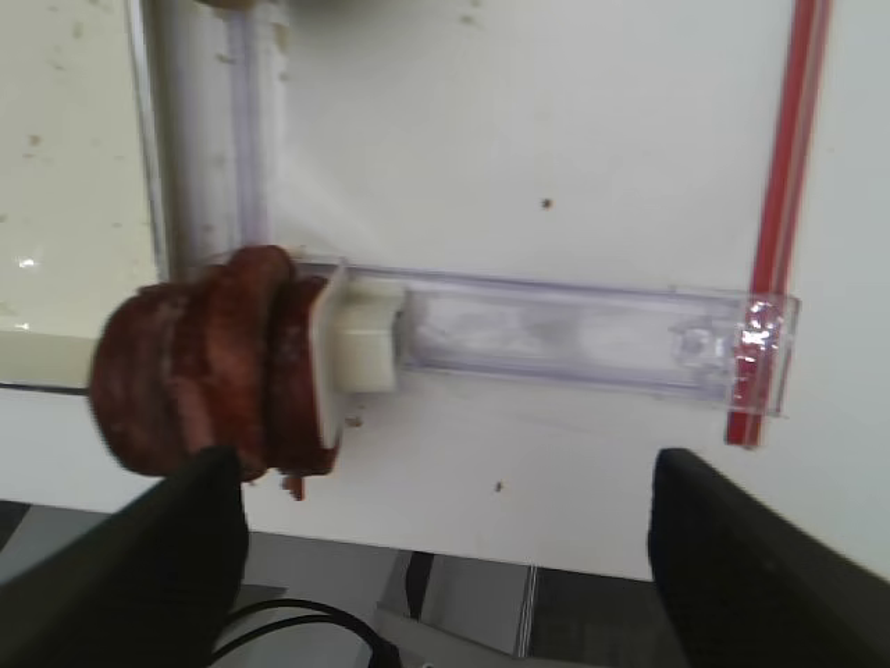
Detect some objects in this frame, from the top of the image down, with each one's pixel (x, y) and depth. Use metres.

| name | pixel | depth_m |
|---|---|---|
| red strip | [810, 22] | 0.191 |
| clear plastic tube | [733, 350] | 0.218 |
| dark red round object | [224, 358] | 0.164 |

